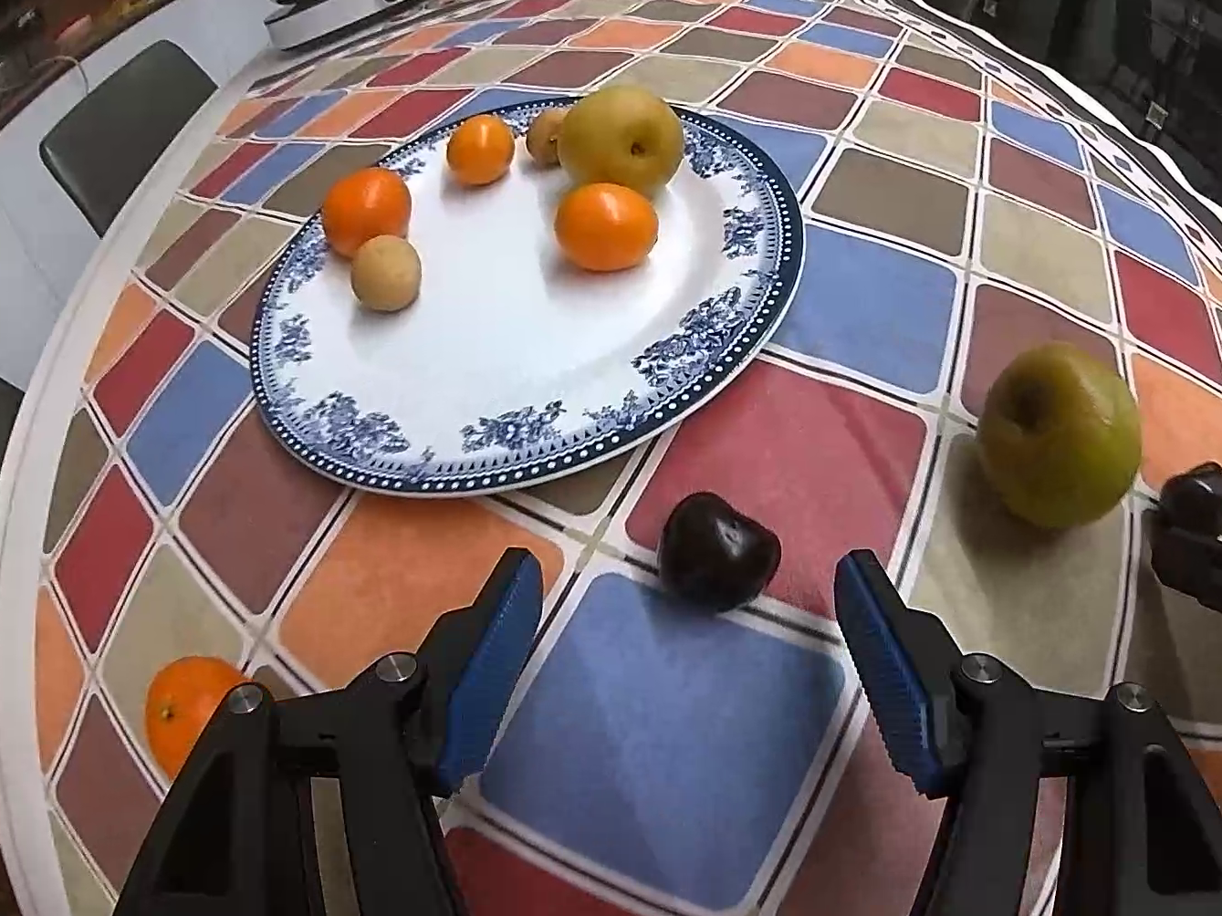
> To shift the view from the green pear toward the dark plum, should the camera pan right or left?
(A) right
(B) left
B
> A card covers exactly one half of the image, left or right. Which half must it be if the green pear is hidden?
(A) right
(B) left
A
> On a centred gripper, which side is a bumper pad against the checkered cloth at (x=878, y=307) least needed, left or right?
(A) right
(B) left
B
